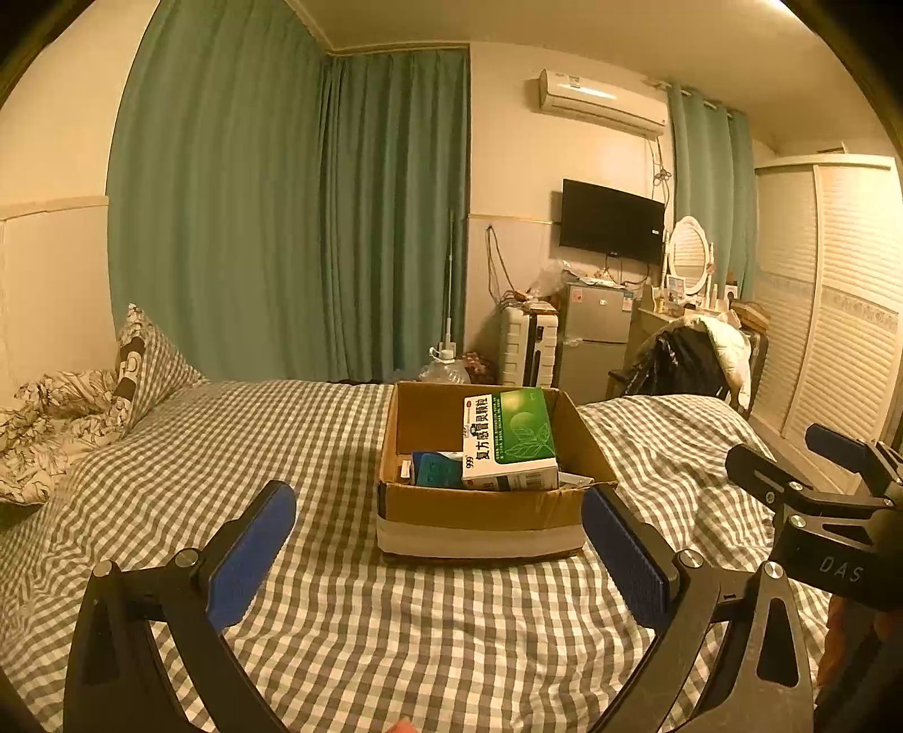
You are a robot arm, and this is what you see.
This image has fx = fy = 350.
A gripper closing on the cardboard box at (509, 446) needs an opening of about eight centimetres.
Measured from the camera, the grey-white checked bedsheet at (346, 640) is twenty-four centimetres away.
